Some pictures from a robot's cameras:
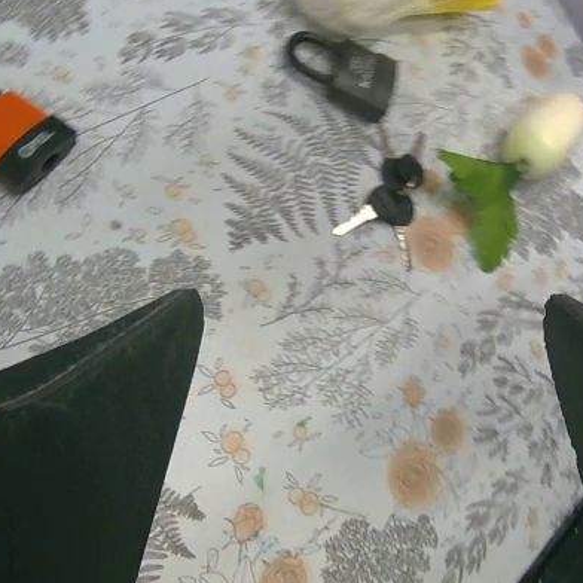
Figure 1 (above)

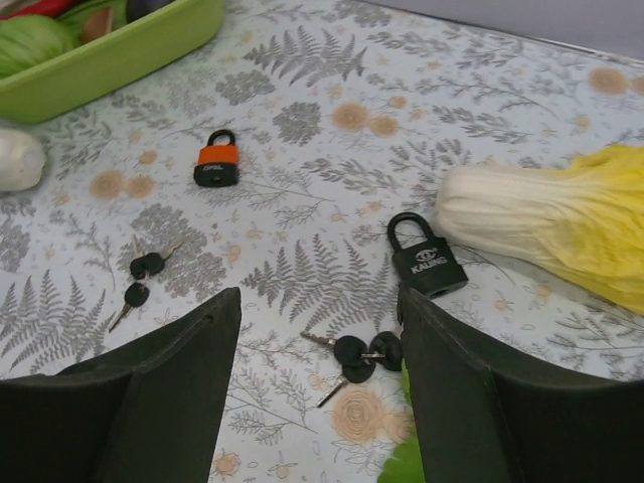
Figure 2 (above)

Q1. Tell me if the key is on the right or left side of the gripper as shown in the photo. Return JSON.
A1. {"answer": "left"}

